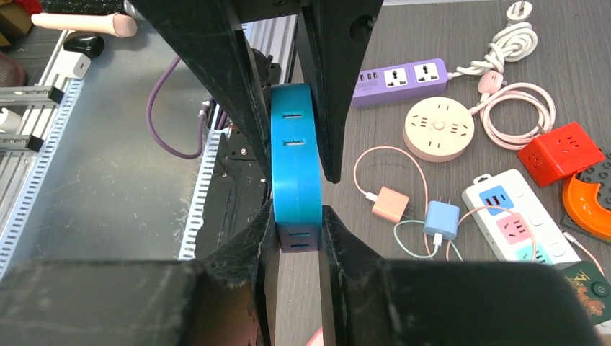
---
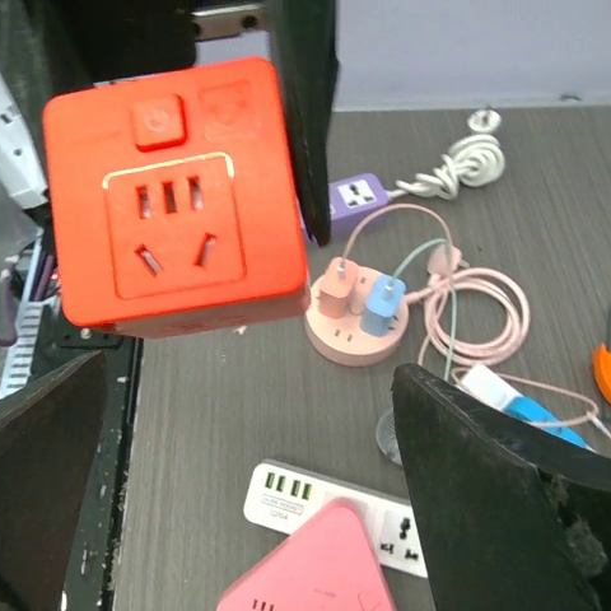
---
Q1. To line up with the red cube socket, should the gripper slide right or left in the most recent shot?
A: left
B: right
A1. A

